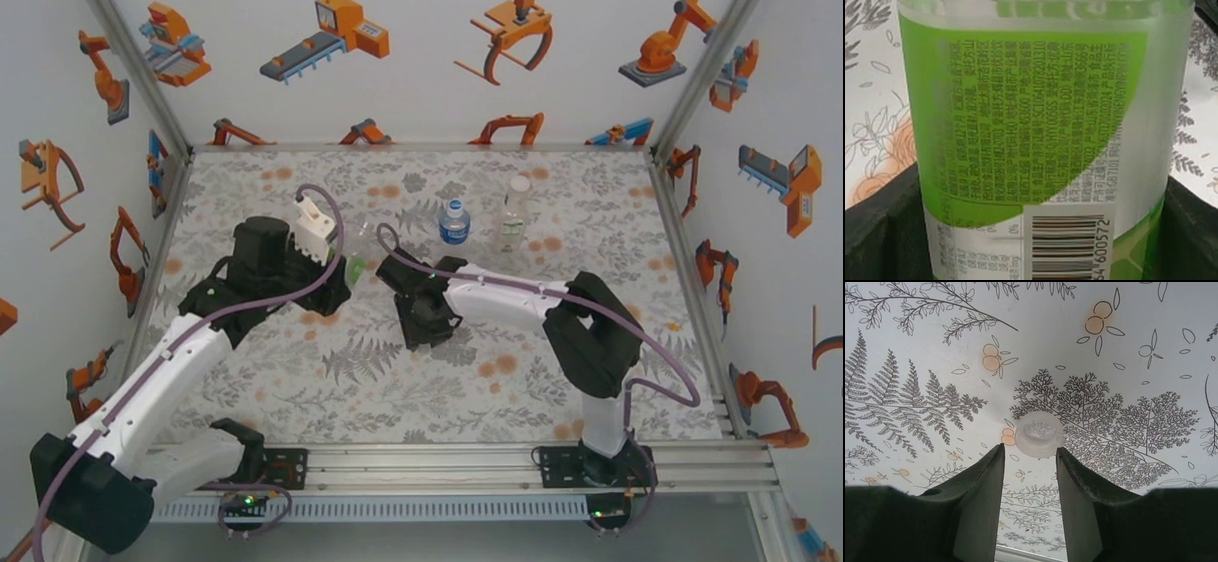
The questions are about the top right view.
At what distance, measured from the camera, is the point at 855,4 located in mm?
310

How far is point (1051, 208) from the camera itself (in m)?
0.097

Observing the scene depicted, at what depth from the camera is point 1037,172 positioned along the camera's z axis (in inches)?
3.67

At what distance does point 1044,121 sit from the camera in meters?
0.088

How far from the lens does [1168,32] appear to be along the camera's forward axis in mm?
84

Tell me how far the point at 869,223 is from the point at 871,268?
0.012 metres

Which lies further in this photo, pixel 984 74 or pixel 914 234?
pixel 914 234

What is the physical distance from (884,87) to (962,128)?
0.780 feet

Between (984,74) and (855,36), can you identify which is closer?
(984,74)

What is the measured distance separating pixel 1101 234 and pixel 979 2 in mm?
49

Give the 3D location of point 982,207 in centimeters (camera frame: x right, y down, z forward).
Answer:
(-0.9, 1.2, 9.7)

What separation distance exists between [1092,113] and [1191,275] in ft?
0.106

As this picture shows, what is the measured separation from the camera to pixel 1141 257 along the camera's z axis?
106 mm

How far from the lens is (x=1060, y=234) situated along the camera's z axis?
10.0cm

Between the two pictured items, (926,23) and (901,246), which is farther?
(901,246)

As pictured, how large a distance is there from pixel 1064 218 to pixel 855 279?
0.038m

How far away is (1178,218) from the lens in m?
0.099

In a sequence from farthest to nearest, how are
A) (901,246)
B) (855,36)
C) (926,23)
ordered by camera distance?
(855,36) > (901,246) > (926,23)

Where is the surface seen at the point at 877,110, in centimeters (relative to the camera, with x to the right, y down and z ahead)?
(-9.3, -1.8, 31.3)

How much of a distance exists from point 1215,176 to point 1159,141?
254mm

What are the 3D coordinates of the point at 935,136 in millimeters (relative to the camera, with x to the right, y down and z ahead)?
(-17, -1, 94)

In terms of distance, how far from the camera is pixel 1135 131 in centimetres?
9.1

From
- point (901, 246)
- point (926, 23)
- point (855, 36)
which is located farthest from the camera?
point (855, 36)
